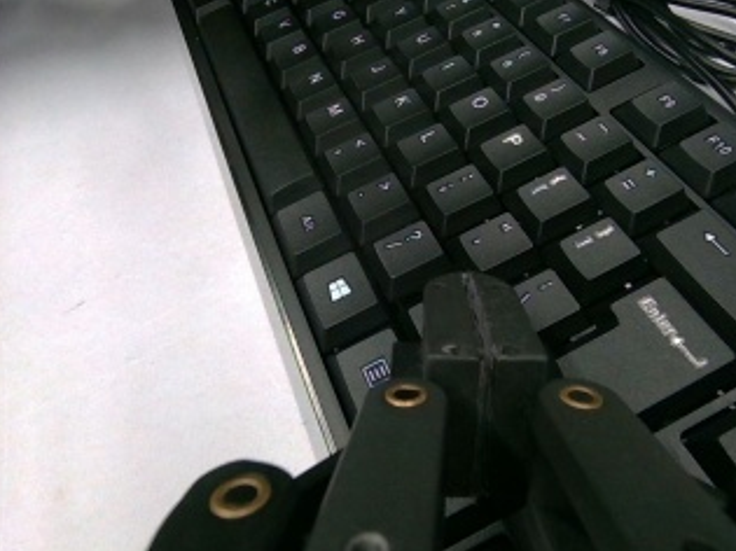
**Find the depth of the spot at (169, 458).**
around 13 centimetres

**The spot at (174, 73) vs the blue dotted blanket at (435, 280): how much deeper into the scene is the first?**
blue dotted blanket not visible

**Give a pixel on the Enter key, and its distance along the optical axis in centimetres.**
(667, 335), 10 centimetres

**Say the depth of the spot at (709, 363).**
around 9 centimetres

